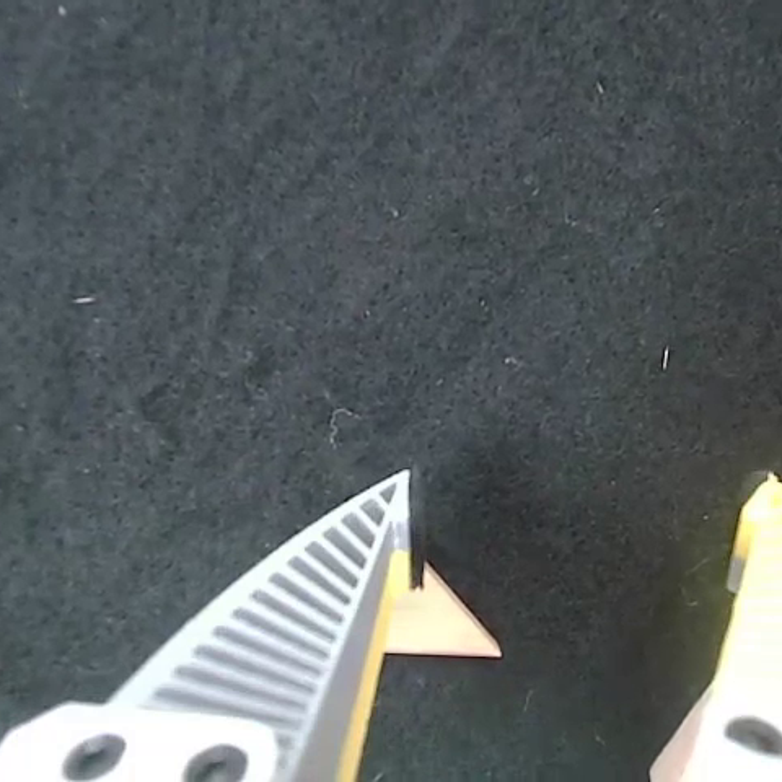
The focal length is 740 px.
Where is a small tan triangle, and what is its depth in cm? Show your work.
Pixel: (440, 628)
Opposite edges: (441, 654), (443, 580)
Span in the image = sqrt((443 - 441)**2 + (654 - 580)**2) = 74 px
Real span ~ 1.5 cm
Distance = focal length * real span / span in the image = 740 * 1.5 / 74 = 15.0 cm
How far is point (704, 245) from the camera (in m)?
0.151
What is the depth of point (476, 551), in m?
0.148
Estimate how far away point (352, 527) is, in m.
0.116
